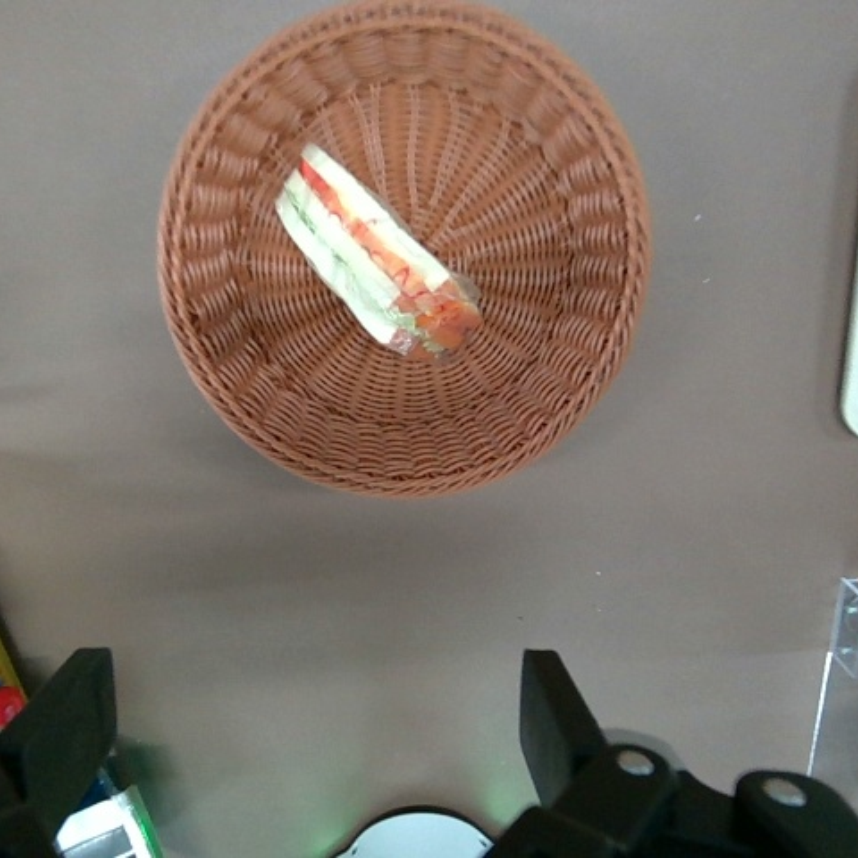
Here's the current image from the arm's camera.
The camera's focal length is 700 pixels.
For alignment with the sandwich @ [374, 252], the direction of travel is right.
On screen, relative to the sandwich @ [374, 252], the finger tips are lower.
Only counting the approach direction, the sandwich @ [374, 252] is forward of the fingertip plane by 22.6 centimeters.
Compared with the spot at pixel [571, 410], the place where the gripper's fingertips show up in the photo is lower.
